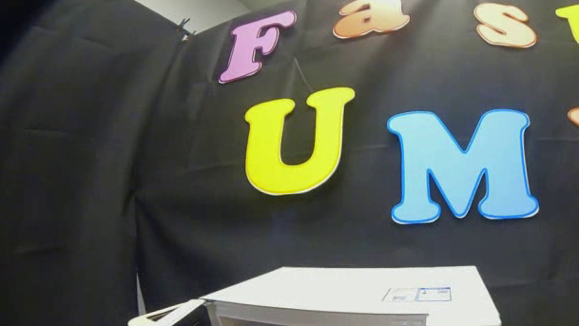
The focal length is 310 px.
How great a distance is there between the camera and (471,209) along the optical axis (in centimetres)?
56.5

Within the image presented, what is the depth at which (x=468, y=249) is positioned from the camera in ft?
1.77

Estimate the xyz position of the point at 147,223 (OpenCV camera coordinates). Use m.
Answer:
(-0.548, 0.206, 1.049)

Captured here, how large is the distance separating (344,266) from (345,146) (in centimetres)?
32.8

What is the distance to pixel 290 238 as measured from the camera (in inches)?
29.43

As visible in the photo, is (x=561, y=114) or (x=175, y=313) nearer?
(x=175, y=313)

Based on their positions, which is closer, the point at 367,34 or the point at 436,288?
the point at 436,288

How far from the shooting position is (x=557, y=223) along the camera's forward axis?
0.46 metres

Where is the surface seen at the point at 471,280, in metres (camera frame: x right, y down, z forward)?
(0.261, 0.193, 0.358)

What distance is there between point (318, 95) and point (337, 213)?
0.37m

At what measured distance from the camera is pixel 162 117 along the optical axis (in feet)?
3.91

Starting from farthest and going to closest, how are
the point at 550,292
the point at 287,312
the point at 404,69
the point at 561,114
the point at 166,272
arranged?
the point at 166,272
the point at 404,69
the point at 561,114
the point at 550,292
the point at 287,312

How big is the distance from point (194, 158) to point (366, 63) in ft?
2.02

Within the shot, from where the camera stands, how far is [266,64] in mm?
988

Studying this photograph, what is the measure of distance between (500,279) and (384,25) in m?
0.87

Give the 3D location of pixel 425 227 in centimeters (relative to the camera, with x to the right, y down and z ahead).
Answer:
(29.3, 15.6, 60.1)

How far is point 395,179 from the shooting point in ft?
2.19

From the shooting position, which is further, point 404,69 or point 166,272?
point 166,272

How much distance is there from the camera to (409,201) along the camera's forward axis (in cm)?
63.5

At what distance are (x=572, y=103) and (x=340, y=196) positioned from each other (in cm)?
65.7

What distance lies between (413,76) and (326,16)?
44.9cm

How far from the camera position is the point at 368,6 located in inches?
35.66

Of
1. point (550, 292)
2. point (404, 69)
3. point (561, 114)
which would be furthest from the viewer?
point (404, 69)
